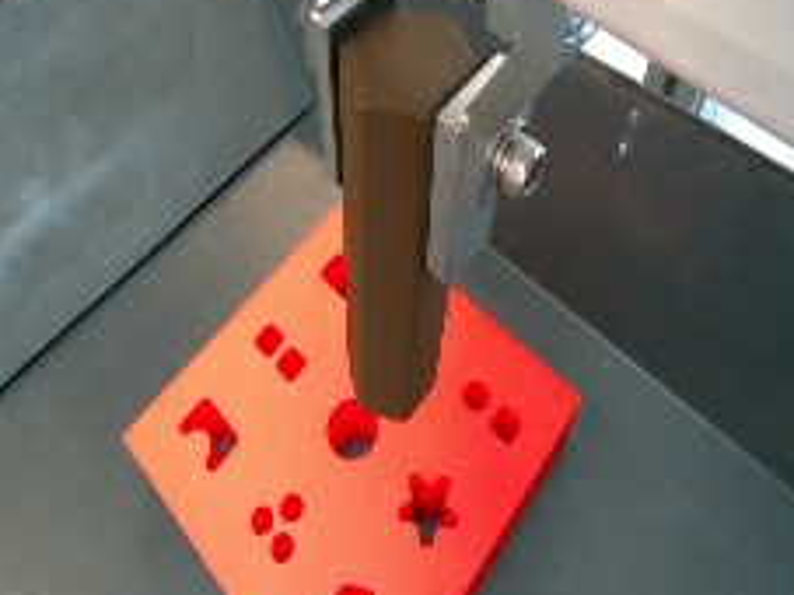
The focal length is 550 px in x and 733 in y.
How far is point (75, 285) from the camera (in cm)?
49.5
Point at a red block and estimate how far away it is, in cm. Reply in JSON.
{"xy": [316, 516], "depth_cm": 35.2}
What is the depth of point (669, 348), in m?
0.410
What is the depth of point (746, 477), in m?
0.394
